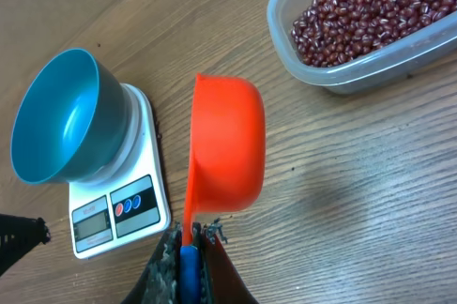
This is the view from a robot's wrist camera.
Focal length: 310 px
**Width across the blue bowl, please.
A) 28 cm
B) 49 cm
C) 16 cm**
C

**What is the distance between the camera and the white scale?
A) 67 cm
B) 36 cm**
B

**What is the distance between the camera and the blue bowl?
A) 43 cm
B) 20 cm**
A

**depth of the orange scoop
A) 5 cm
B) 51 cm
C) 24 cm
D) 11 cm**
D

